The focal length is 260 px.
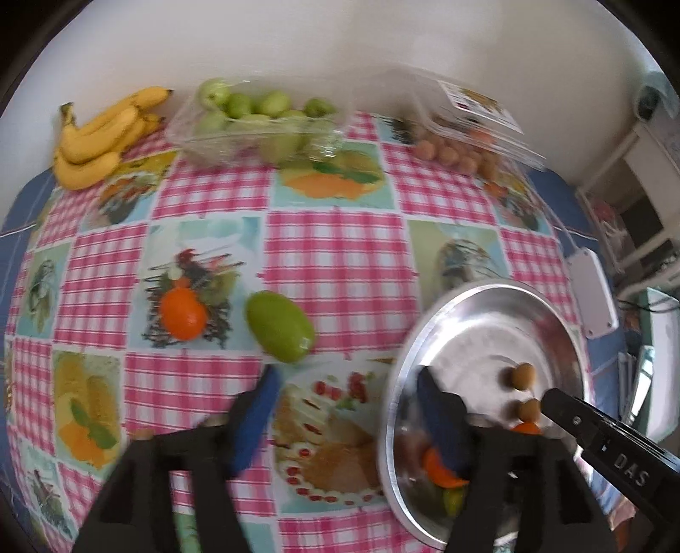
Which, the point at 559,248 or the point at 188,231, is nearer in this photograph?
the point at 188,231

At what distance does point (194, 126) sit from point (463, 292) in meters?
0.308

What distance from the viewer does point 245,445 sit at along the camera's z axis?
0.243ft

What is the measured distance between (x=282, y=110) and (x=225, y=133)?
103mm

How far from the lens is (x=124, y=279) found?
0.580 ft

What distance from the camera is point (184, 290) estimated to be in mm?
157

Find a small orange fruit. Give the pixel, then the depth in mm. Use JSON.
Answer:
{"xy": [184, 314], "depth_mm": 151}

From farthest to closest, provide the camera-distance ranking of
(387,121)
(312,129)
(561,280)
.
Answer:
(387,121)
(561,280)
(312,129)

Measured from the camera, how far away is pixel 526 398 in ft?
0.647

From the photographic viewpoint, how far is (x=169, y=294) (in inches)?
5.98

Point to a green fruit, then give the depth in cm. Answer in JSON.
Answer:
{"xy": [281, 326], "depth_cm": 15.8}

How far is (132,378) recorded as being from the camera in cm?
15.3

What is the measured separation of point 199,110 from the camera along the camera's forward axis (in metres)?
0.203

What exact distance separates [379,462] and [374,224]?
0.631 ft

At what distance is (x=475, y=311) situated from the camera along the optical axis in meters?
0.203

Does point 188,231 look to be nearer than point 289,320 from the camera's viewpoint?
No

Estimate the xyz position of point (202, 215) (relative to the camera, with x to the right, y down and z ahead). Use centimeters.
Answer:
(-13.1, -7.7, 20.8)

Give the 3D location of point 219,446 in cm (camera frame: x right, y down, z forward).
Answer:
(-4.0, 4.7, 6.7)

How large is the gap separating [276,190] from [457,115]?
20.5 centimetres
